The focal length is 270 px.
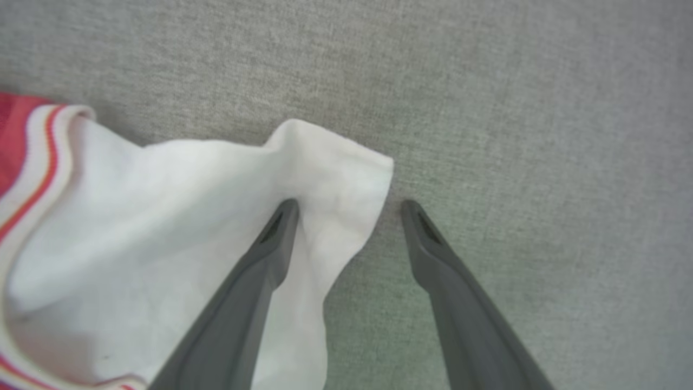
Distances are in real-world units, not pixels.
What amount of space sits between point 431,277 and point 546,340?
89 millimetres

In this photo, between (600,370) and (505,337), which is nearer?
(505,337)

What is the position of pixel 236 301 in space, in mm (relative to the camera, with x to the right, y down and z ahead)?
(-28, 28, 68)

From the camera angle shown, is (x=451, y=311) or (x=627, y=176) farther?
(x=627, y=176)

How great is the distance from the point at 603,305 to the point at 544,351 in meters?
0.04

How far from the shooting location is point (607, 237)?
0.369ft

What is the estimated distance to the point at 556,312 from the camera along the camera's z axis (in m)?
0.12

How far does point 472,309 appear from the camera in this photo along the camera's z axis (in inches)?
2.50

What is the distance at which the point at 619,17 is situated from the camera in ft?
0.31

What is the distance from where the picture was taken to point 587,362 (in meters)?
0.12

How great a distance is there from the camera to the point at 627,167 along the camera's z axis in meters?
0.11

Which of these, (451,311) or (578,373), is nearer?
(451,311)

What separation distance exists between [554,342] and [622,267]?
4.7 centimetres

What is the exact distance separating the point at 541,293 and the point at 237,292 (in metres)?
0.12

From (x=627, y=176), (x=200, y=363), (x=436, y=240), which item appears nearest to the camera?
(x=200, y=363)

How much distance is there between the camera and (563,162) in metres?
0.10

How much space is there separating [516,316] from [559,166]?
6.7 centimetres

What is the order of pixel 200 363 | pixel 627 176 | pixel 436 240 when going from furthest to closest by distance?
pixel 627 176 → pixel 436 240 → pixel 200 363

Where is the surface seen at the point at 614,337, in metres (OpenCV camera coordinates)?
(0.134, 0.073, 0.124)

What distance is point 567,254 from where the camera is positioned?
0.366ft

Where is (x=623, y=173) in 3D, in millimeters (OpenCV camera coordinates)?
(118, -8, 108)

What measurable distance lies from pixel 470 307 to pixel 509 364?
0.046 ft

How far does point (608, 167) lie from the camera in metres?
0.11
